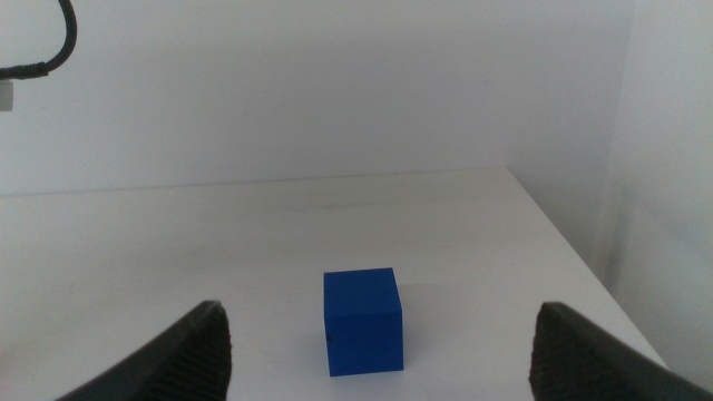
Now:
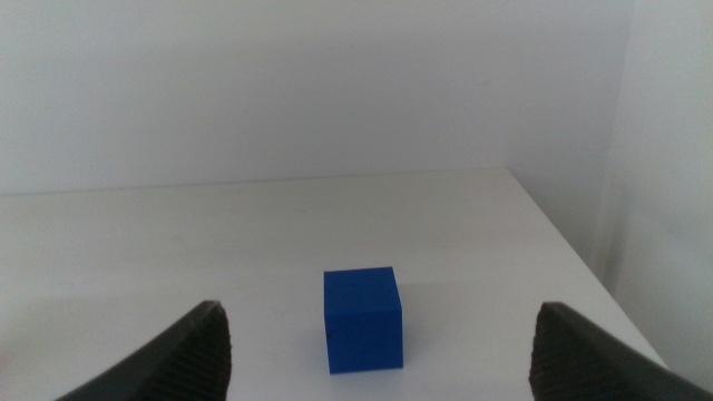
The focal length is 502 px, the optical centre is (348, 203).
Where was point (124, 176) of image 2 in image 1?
[124, 177]
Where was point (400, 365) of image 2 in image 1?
[401, 367]
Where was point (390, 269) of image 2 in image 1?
[390, 270]
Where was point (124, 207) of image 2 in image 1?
[124, 208]
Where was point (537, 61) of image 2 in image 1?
[537, 61]
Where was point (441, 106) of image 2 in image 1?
[441, 106]
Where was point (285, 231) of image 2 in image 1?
[285, 232]
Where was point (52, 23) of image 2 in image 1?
[52, 24]
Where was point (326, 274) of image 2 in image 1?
[326, 275]
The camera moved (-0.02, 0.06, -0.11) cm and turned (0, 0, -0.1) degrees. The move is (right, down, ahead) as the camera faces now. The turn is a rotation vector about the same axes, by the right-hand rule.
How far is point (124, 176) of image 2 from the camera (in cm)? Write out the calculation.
Same point in image 1: (124, 177)
Lens distortion: small
With the camera's turn undone = (124, 177) rotated by (0, 0, 0.1) degrees = (124, 177)
Disparity in y = 177 - 176 = 1 px, too small to triangulate
Estimated depth ≈ 66.3 cm
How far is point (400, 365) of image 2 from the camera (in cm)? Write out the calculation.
Same point in image 1: (401, 367)
Lens distortion: small
With the camera's turn undone = (401, 367) rotated by (0, 0, 0.1) degrees = (401, 367)
Disparity in y = 367 - 365 = 2 px, too small to triangulate
Estimated depth ≈ 33.6 cm
